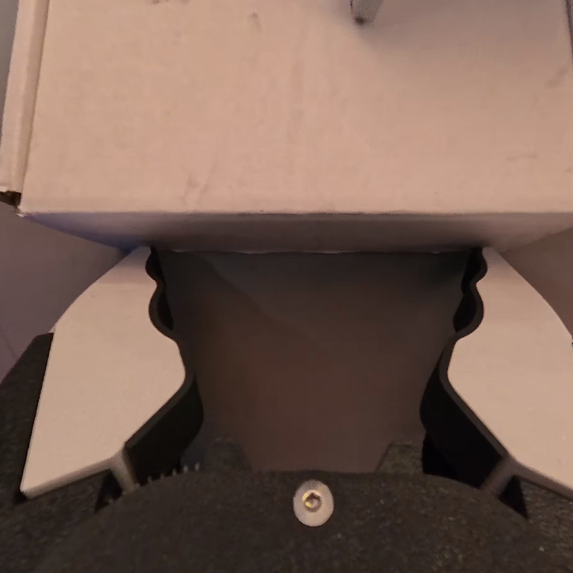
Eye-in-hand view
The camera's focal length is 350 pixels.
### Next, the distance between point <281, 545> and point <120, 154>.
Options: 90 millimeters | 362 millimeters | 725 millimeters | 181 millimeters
90 millimeters

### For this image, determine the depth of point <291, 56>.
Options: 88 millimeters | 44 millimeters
88 millimeters

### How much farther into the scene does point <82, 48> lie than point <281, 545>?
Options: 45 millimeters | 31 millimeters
45 millimeters

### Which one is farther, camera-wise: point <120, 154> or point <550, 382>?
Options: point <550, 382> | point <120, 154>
point <120, 154>

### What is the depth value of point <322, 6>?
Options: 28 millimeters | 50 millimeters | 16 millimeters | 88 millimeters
88 millimeters

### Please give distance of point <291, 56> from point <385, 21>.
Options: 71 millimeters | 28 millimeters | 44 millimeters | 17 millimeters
28 millimeters

